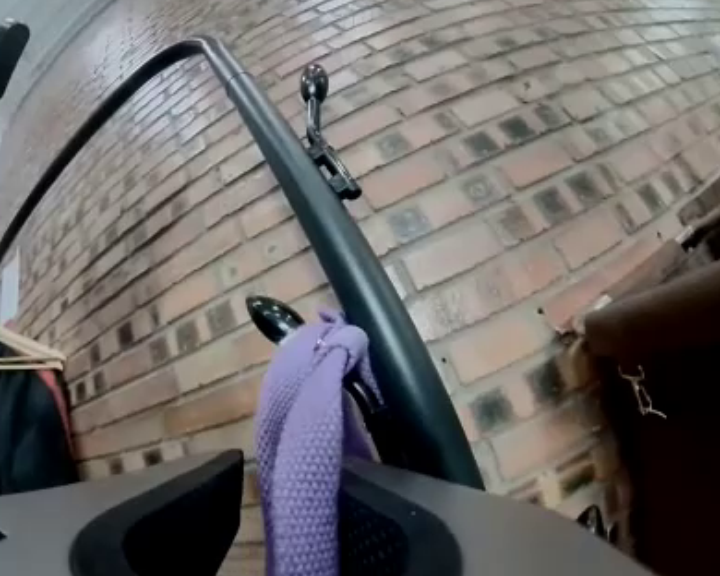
Which of these two is further from the camera: point (x=45, y=113), the pole at (x=322, y=226)? Answer in a sentence.
Point (x=45, y=113), it's more distant.
Estimate how far from the lens the dark hook at (x=272, y=320) is. (in m) Answer in a sentence.
The depth is 0.129 m.
What's the range from the camera to point (x=508, y=266) (m)? Tell me briefly.
Estimated at 0.360 m.
Give the depth of point (x=375, y=111) relative to the camera. (in m) Tell me briefly.
Maybe 0.447 m.
